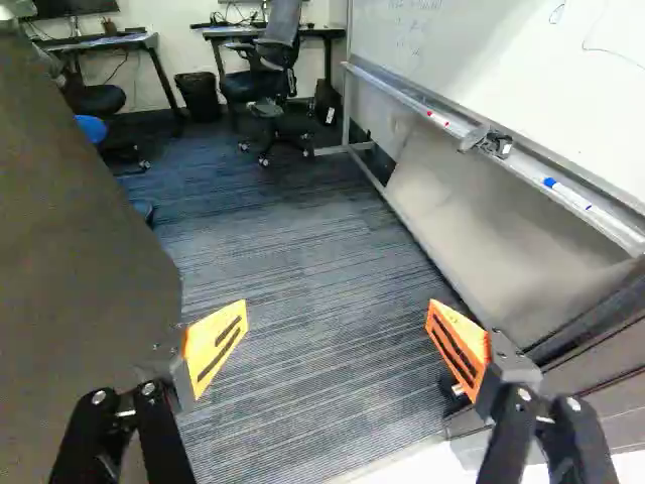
[request] The black bin at pixel <200, 96> from the office chair at pixel <267, 82>, distance, in meters? A rough figure will do.
[reply] 1.2
[request] What's the camera depth reading for the door at pixel <82, 243>, in meters? A rough figure will do.
[reply] 0.6
[request] Need to know if the black bin at pixel <200, 96> is further from the camera than the whiteboard at pixel <504, 61>.
[reply] Yes.
